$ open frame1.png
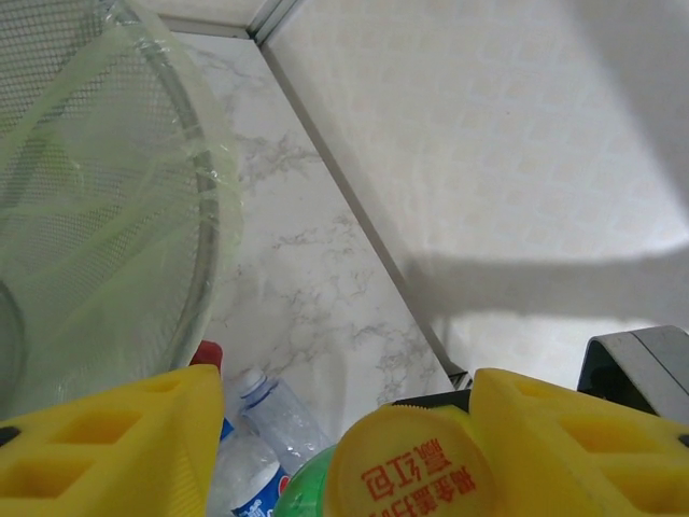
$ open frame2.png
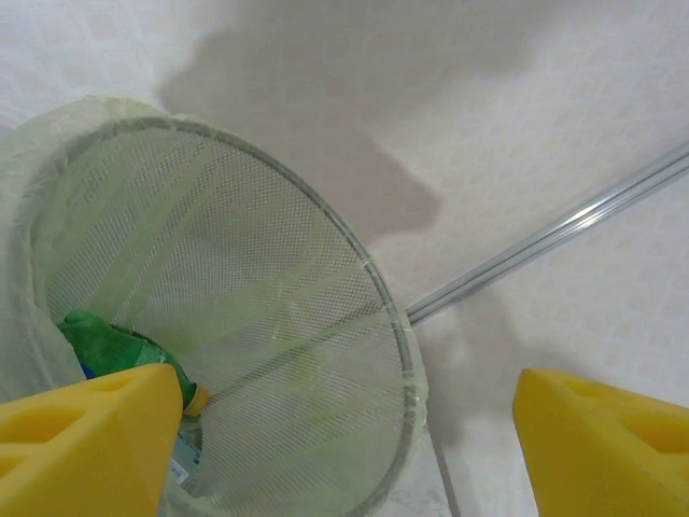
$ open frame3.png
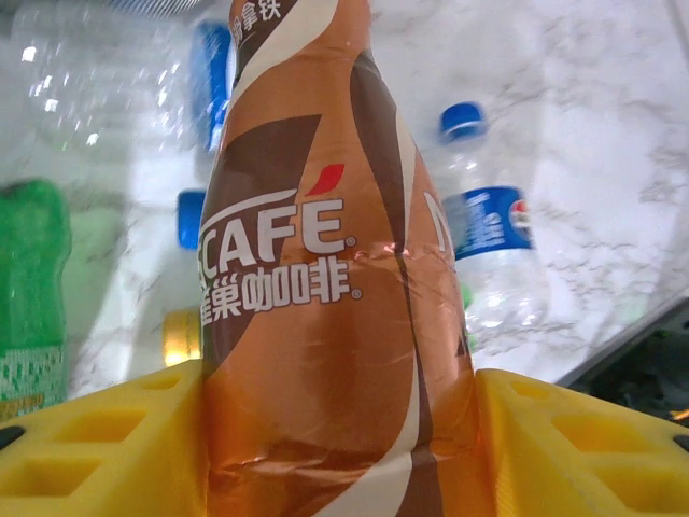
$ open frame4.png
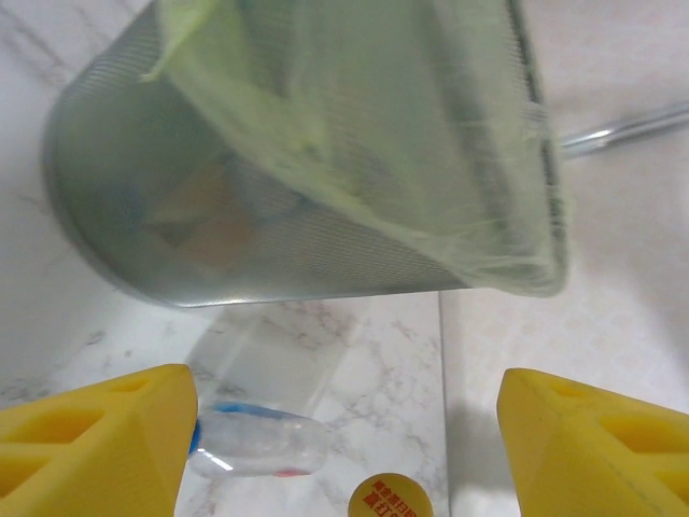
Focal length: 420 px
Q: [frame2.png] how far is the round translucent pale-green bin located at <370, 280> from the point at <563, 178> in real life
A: 51.4 cm
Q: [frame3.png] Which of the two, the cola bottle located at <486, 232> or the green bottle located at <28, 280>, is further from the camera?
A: The cola bottle
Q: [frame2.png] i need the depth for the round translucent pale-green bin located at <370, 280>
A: 35.6 cm
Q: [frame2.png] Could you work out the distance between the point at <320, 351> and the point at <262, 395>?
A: 8.3 cm
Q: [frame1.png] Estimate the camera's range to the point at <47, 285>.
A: 28.1 cm
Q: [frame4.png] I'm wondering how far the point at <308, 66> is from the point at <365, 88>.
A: 1.9 cm
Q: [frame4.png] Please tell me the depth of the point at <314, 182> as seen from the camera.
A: 15.9 cm
